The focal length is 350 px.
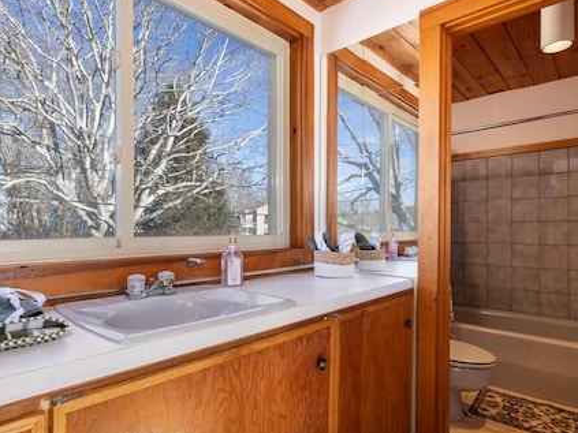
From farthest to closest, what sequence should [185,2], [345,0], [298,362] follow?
[345,0] → [185,2] → [298,362]

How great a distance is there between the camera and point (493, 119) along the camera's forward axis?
9.77 feet

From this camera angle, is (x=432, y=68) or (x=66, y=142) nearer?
(x=66, y=142)

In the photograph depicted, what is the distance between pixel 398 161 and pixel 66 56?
5.43 ft

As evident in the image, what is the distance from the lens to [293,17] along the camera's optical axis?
1.80 m

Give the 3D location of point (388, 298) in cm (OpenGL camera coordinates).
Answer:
(40, -33, -137)

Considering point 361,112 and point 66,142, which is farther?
point 361,112

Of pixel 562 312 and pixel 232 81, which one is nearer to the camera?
pixel 232 81

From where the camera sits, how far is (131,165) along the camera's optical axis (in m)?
1.31

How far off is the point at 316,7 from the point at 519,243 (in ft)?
7.78

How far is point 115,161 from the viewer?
1293mm

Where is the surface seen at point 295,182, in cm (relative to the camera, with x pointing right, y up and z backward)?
(4, 17, -183)

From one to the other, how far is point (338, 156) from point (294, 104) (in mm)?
374

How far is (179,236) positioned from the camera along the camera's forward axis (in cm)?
145

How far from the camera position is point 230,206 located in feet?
5.40

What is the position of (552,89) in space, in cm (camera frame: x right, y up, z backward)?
(205, 98, -270)

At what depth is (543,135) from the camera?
275 cm

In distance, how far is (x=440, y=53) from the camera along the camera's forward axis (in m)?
1.49

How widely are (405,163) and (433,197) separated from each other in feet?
1.89

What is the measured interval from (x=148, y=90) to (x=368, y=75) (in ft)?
3.98

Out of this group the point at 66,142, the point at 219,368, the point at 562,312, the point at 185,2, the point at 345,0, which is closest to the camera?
the point at 219,368

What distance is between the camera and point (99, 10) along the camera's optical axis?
1.30m

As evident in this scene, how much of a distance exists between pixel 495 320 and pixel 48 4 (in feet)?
10.8
